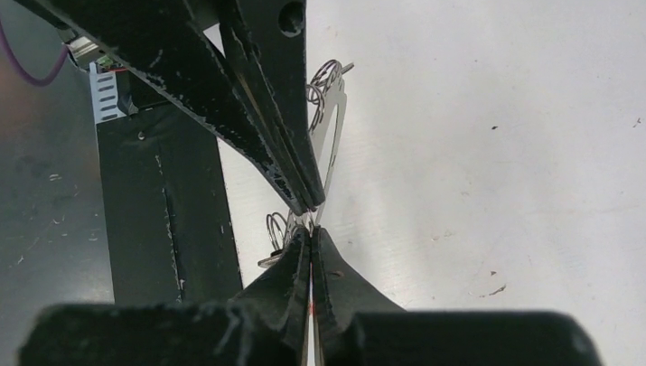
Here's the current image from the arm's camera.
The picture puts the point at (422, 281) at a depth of 36.7 cm.
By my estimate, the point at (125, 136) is 40.9 cm from the camera.
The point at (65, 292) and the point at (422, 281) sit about 35.2 cm from each other.
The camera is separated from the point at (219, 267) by 37.8 cm.
